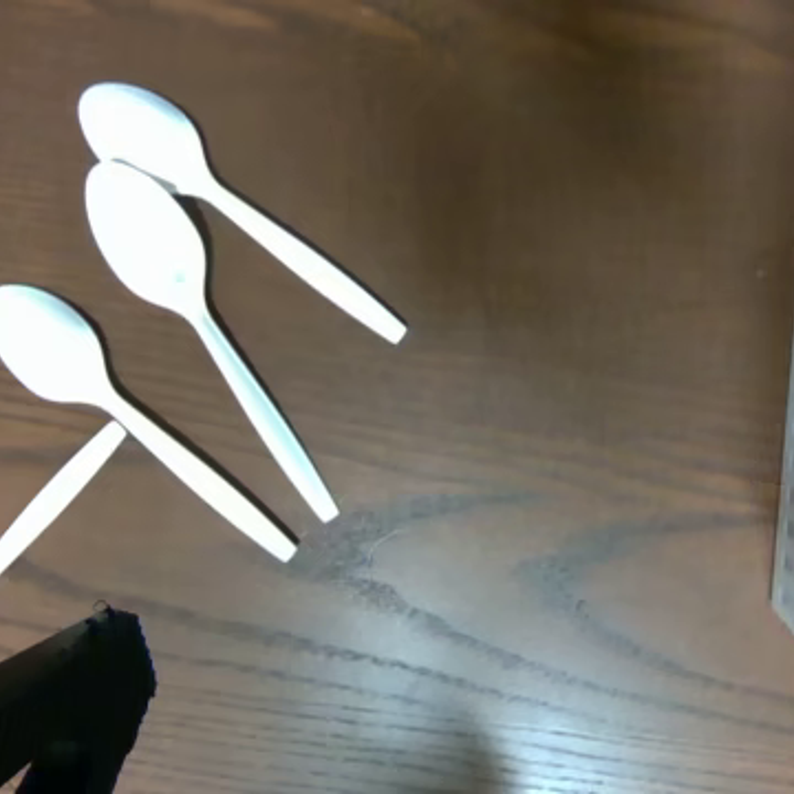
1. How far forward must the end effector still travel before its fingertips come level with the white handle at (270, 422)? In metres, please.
Roughly 0.190 m.
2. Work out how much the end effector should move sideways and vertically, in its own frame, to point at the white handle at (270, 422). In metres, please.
You'd move 0.084 m to the left and 0.067 m down.
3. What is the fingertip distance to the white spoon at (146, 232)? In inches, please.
Around 10.0 in to the white spoon at (146, 232).
